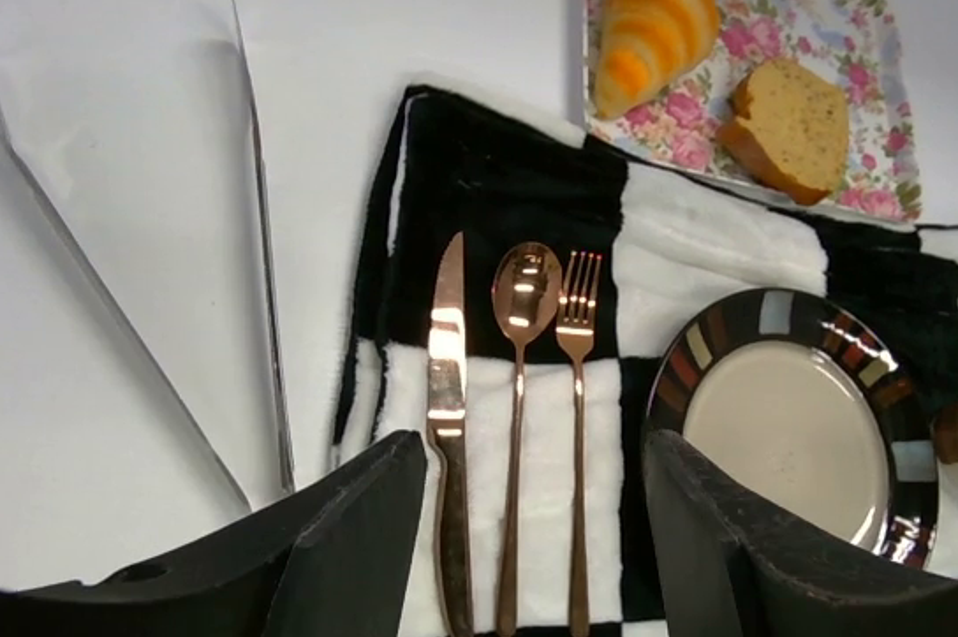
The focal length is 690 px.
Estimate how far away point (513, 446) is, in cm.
36.4
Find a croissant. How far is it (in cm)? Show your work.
Location: (661, 25)
Edge pixels: (600, 31), (712, 42)
Size in the image = sqrt((712 - 600)**2 + (42 - 31)**2) = 113 px
Physical size ~ 7.7 cm
Depth = focal length * physical size / size in the image = 690 * 7.7 / 113 = 47.0 cm
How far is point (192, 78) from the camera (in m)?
0.353
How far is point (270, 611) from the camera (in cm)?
7.2
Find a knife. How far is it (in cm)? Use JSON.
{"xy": [449, 328], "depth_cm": 36.3}
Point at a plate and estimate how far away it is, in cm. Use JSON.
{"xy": [777, 384], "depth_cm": 43.8}
